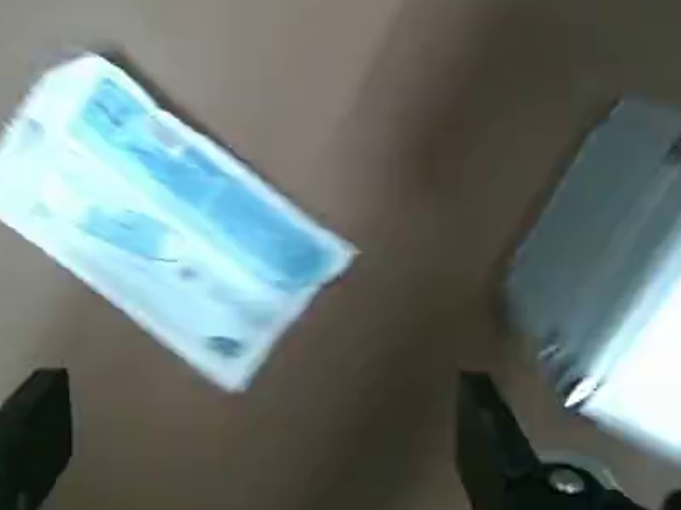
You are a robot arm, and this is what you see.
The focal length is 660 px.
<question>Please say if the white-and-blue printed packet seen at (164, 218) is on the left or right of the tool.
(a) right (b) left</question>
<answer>b</answer>
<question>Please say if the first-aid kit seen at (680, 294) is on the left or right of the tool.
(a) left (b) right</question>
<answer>b</answer>
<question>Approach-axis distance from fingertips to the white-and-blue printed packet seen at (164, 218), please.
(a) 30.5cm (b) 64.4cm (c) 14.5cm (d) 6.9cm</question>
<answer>a</answer>
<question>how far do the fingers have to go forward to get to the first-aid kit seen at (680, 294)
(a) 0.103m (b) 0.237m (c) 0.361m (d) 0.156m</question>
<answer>d</answer>
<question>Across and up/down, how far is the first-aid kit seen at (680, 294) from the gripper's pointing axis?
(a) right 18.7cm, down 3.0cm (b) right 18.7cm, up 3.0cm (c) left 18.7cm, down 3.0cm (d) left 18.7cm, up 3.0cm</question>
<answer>a</answer>
